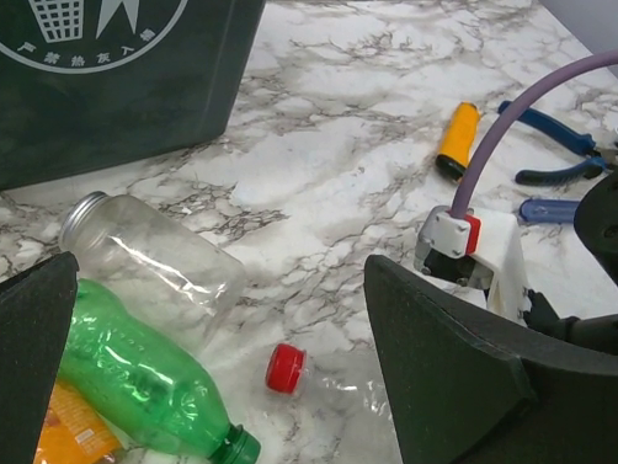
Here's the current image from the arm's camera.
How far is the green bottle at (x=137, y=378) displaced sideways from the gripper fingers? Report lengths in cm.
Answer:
5.5 cm left, more or less.
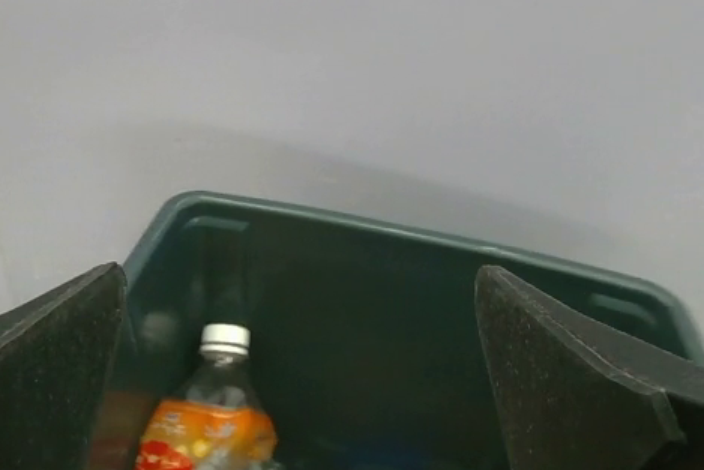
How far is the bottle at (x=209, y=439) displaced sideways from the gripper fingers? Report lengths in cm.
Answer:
6.1 cm left, more or less.
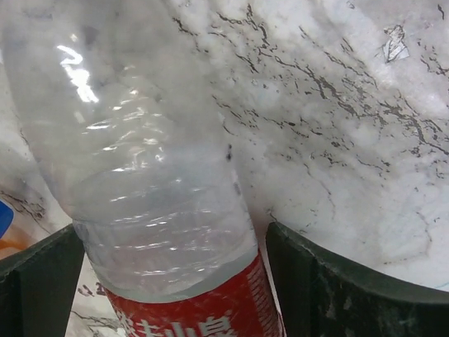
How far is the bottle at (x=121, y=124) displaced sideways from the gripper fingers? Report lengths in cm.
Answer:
1.9 cm left, more or less.
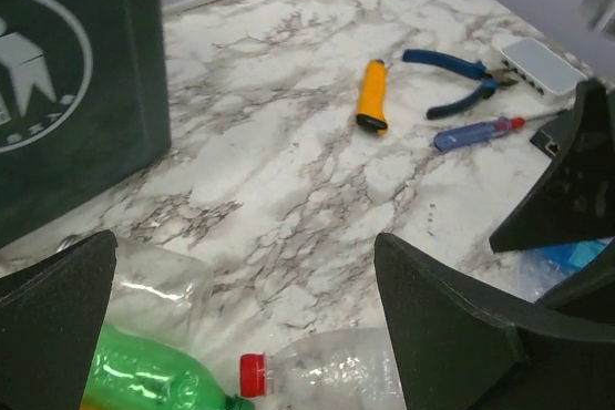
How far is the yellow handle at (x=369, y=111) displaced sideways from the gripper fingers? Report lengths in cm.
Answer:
13.2 cm right, more or less.
